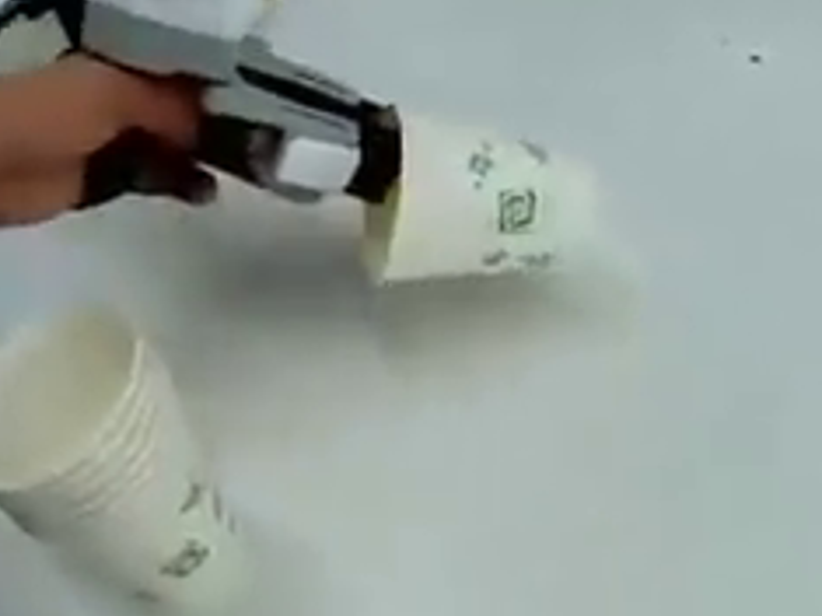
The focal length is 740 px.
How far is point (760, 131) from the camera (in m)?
0.43
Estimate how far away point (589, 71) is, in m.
0.49
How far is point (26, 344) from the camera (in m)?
0.21
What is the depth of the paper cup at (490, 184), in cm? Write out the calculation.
Physical size ≈ 5.9 cm
Endpoints: (471, 273), (501, 136)
Size in pixels = √((501 − 471)² + (273 − 136)²) = 140 px
Distance = focal length × physical size ÷ size in pixels = 740 × 5.9 ÷ 140 = 31.2 cm
